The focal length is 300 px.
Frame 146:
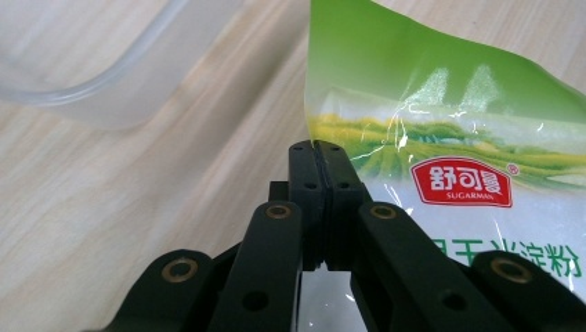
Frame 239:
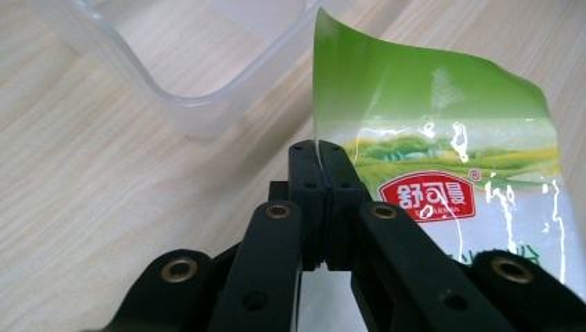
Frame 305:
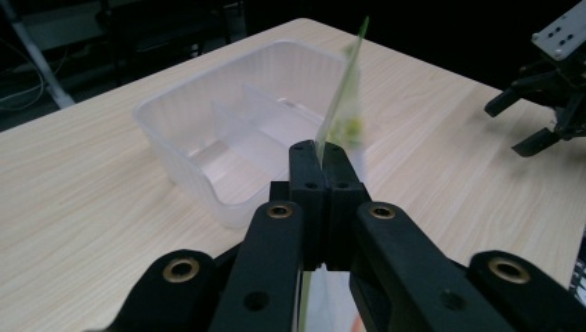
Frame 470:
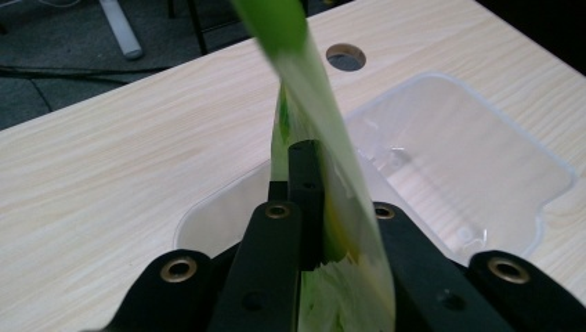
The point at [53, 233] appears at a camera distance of 243 mm.
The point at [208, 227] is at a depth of 185 mm.
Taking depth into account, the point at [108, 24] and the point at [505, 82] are 1478 mm apart.
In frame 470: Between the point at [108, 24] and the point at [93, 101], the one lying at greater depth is the point at [108, 24].
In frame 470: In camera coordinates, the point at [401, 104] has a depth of 241 mm.
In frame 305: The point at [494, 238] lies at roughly 308 mm from the camera.
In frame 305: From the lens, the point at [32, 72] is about 1640 mm away.
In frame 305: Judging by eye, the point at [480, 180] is 364 mm from the camera.
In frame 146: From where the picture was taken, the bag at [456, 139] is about 122 mm away.
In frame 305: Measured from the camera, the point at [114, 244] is 289 mm away.
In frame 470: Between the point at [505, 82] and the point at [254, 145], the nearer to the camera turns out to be the point at [254, 145].
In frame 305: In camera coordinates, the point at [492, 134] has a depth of 428 mm.
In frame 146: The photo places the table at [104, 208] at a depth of 117 mm.
